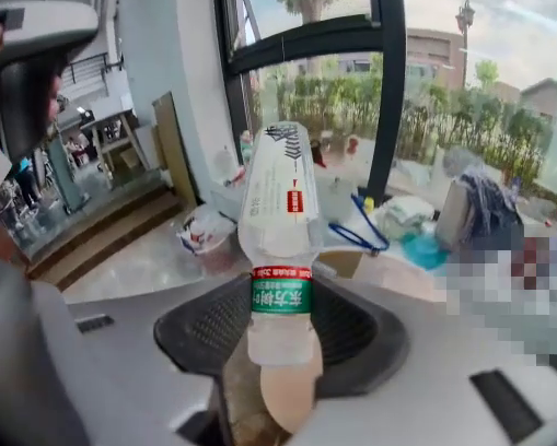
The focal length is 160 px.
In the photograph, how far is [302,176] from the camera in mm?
118

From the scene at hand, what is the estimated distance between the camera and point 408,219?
45.9 cm

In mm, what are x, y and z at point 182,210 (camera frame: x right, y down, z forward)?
(-917, -97, 1446)

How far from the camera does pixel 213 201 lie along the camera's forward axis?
3.855 feet

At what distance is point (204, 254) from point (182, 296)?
76.0 cm

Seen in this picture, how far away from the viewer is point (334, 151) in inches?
30.94

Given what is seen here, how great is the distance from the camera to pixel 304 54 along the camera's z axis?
1.540ft

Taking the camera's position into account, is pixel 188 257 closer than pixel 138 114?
Yes

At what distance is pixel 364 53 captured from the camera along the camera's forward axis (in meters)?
0.38

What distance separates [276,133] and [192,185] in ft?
4.64

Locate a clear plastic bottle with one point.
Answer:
(278, 216)

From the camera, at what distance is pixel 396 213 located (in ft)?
1.61

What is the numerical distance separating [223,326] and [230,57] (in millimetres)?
1189

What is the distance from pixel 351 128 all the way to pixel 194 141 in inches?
36.39

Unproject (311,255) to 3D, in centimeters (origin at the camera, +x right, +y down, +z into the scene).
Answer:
(2.2, 2.2, 10.9)

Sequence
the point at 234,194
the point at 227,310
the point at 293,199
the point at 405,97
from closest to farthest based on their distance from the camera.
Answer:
1. the point at 227,310
2. the point at 293,199
3. the point at 405,97
4. the point at 234,194

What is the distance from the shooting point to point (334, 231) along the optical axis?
58.6cm

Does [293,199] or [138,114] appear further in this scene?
[138,114]
